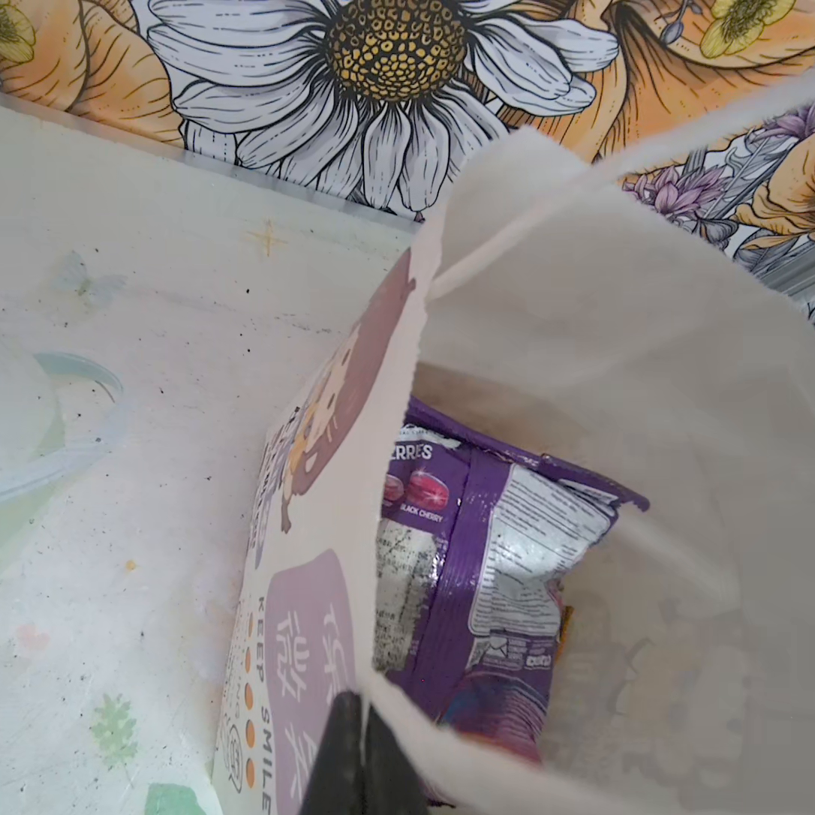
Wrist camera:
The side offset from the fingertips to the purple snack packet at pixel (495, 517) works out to 4.9 centimetres right.
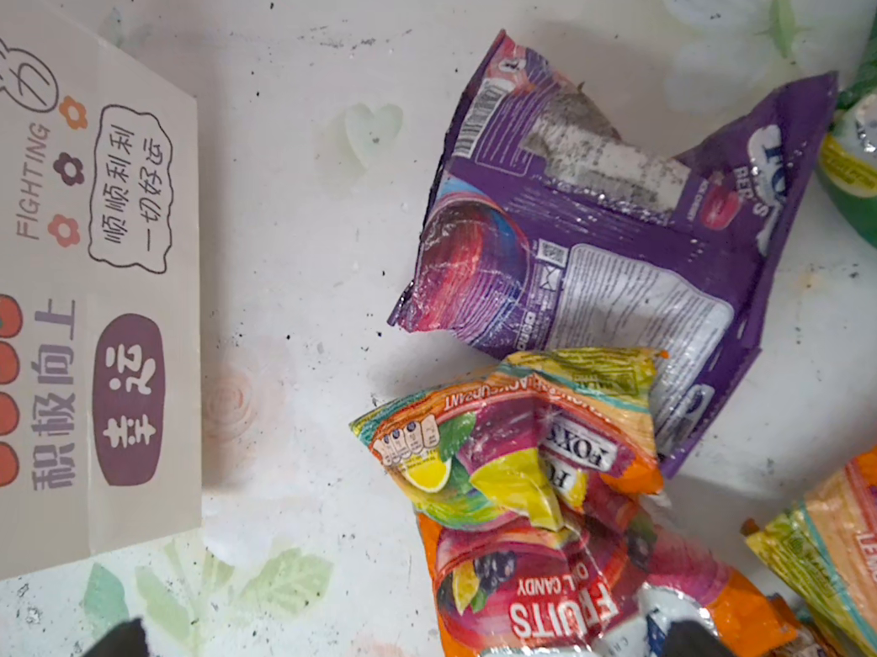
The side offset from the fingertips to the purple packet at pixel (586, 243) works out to 7.0 centimetres right.
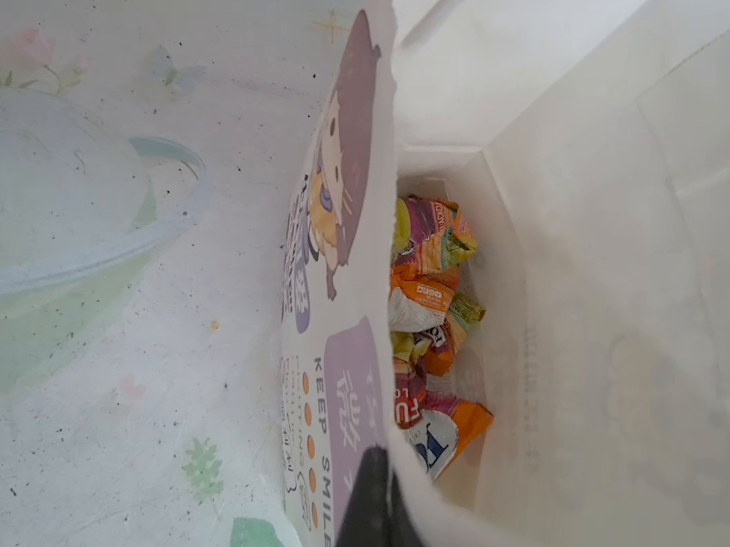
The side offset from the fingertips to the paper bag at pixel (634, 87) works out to 11.2 centimetres right.
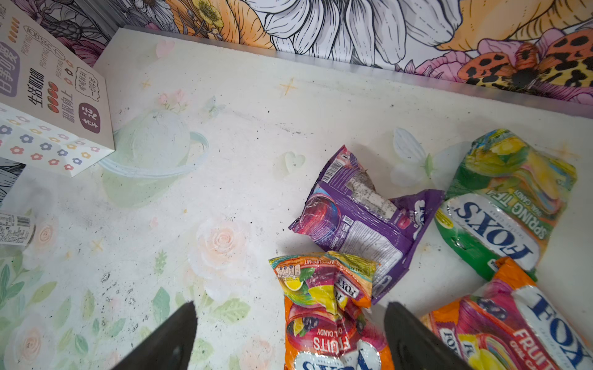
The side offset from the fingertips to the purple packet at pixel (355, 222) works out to 7.9 centimetres right.
